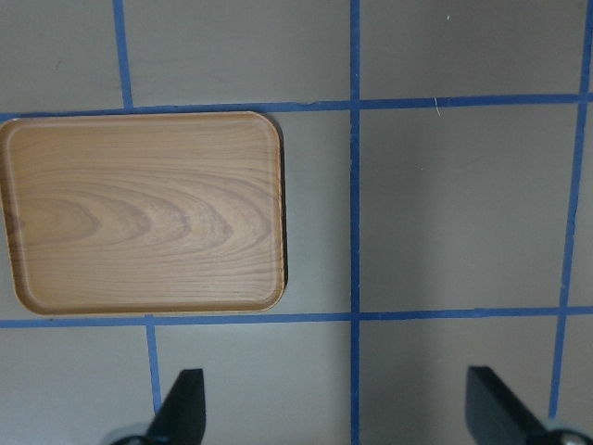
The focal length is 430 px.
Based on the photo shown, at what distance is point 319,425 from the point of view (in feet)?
1.747

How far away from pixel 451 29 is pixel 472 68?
4.5cm

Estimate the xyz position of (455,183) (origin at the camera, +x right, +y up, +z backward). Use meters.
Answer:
(0.171, 0.043, -0.472)

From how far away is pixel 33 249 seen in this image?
49.0 cm

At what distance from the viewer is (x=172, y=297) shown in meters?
0.501

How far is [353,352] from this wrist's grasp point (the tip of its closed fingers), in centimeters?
36.9

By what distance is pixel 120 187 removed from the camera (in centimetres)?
47.6

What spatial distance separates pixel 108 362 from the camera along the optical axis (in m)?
0.519

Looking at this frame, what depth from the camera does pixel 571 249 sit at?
0.485 metres

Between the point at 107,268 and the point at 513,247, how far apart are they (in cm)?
46.5

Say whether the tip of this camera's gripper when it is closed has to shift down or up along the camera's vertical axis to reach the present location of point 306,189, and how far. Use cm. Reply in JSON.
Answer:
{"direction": "up", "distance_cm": 9.4}

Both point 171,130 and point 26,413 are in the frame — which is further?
point 26,413

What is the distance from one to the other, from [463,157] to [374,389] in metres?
0.294

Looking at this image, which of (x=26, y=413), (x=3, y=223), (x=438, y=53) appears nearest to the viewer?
(x=438, y=53)

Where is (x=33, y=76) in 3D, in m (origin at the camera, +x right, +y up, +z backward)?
(-0.284, 0.155, -0.455)

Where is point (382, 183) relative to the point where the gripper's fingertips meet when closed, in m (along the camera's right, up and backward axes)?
(0.078, 0.101, -0.313)

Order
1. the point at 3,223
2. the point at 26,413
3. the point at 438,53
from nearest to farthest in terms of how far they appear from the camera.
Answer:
the point at 438,53 → the point at 3,223 → the point at 26,413

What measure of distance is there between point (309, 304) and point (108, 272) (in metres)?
0.235

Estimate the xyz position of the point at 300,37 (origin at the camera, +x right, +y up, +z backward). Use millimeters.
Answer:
(0, 191, -445)

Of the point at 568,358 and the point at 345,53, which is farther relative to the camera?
the point at 568,358

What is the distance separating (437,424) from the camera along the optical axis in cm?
53.0

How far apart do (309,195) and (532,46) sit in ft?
0.912

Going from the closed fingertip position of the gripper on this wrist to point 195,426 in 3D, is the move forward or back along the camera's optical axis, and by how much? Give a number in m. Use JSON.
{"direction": "back", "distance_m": 0.026}

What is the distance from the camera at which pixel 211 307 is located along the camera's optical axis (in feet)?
1.647

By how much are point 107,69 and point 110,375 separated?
358 millimetres

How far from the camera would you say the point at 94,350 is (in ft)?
1.692
